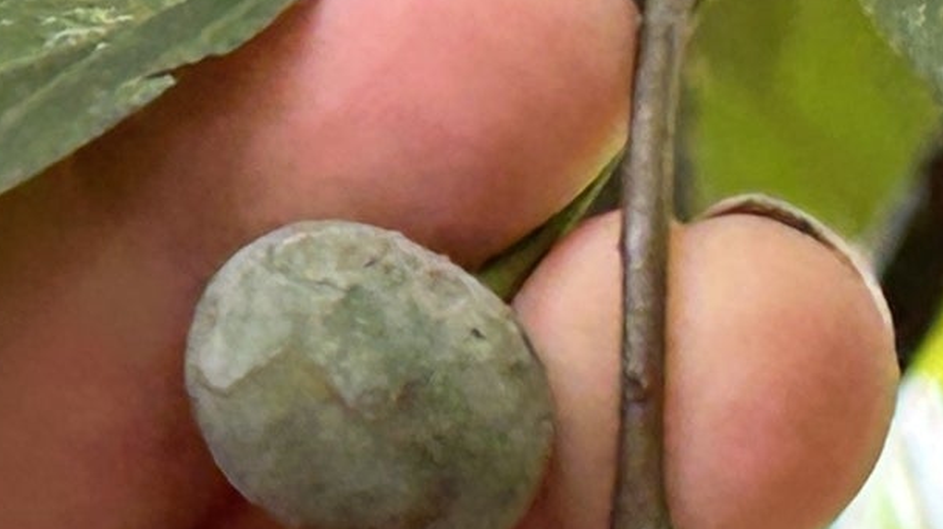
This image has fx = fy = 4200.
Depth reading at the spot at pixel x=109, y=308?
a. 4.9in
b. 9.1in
b. 9.1in

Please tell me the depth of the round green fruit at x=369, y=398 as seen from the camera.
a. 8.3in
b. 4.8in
a. 8.3in

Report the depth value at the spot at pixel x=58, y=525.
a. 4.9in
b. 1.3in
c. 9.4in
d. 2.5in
c. 9.4in

